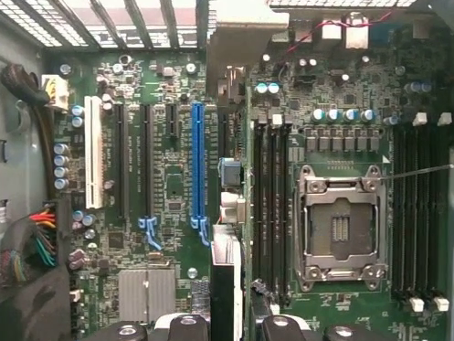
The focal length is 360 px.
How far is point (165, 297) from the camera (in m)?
0.288
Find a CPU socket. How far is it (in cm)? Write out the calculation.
Location: (341, 213)
Endpoints: (339, 177), (341, 280)
Span in pixels = sqrt((341 - 339)^2 + (280 - 177)^2) = 103 px
Actual span: about 8.4 cm
Depth = focal length * actual span / span in pixels = 360 * 8.4 / 103 = 29.4 cm
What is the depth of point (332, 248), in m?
0.292
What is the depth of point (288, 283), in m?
0.291
